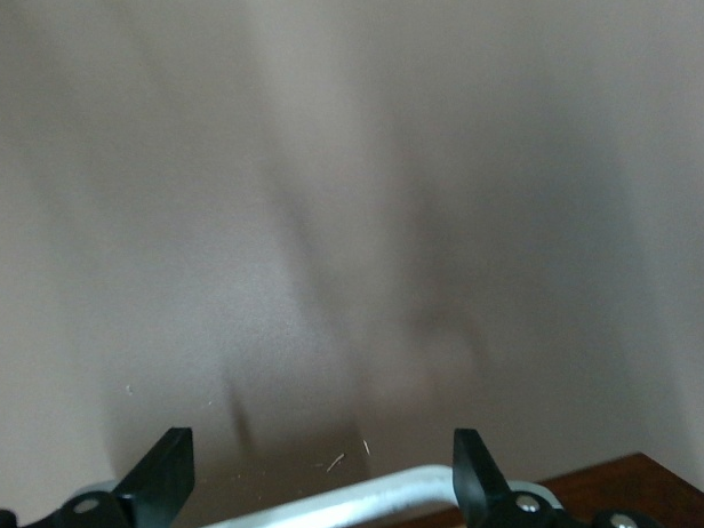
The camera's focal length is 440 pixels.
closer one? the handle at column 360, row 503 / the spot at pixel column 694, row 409 The handle at column 360, row 503.
